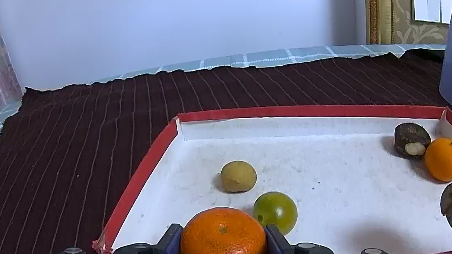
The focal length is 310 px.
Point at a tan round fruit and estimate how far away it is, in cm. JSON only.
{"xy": [237, 176], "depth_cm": 25.6}
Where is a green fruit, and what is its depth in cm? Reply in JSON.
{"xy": [275, 212], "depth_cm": 20.9}
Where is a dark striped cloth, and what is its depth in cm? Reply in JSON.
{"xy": [62, 147], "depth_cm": 39.4}
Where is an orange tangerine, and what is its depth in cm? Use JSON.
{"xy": [223, 246], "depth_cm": 12.5}
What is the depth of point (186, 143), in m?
0.34
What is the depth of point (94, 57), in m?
0.91
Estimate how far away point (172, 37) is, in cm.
85.1
